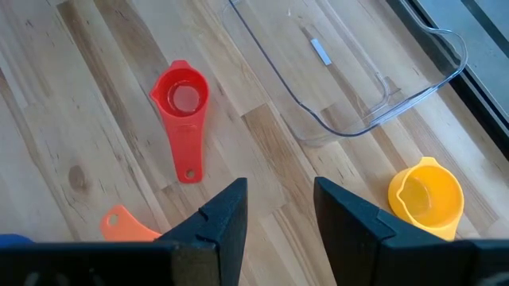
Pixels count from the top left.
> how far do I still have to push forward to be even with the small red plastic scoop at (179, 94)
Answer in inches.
8.5 inches.
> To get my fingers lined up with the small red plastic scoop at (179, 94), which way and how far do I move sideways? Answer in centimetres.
Left by 10.8 centimetres.
